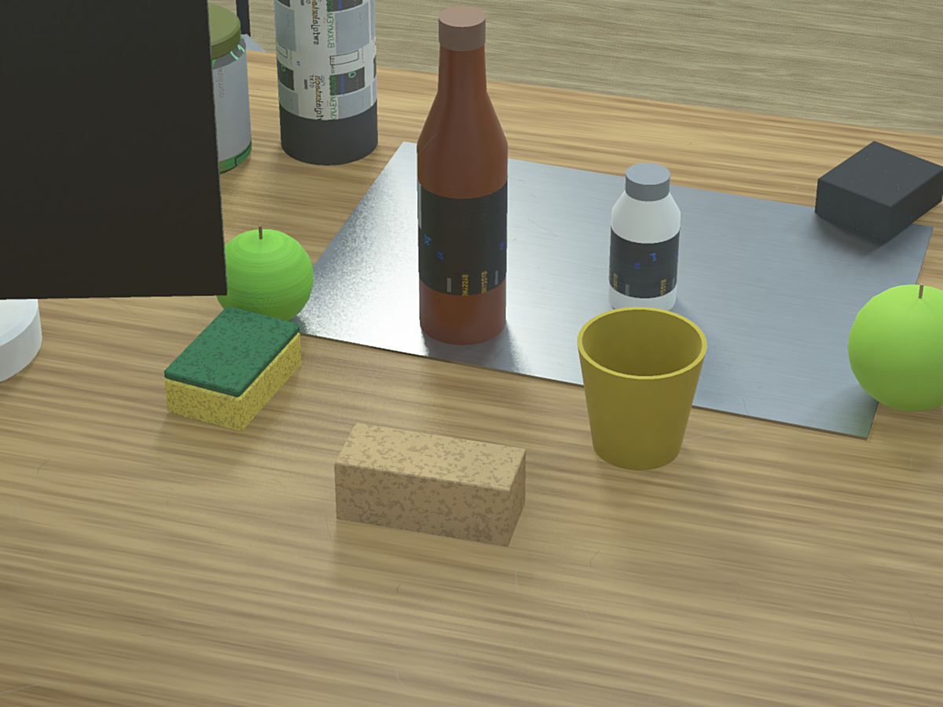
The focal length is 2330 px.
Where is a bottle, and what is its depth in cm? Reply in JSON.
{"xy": [462, 193], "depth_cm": 151.4}
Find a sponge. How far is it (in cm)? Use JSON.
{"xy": [232, 368], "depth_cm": 150.2}
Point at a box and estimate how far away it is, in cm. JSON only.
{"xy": [431, 484], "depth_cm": 139.2}
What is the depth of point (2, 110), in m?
1.30
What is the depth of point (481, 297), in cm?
156.2
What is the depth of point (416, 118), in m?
1.85
